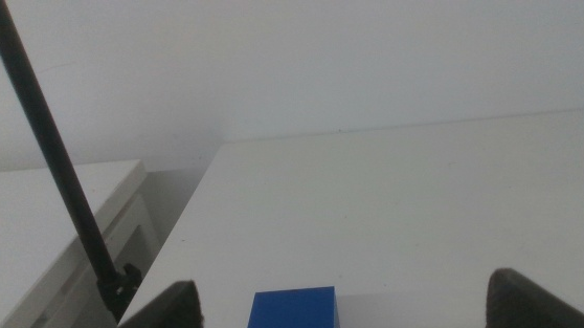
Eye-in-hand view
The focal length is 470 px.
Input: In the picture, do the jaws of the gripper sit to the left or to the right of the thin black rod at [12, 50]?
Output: Right.
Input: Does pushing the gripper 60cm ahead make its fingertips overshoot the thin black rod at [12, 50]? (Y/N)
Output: Y.
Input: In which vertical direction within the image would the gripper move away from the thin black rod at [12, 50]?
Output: Down.
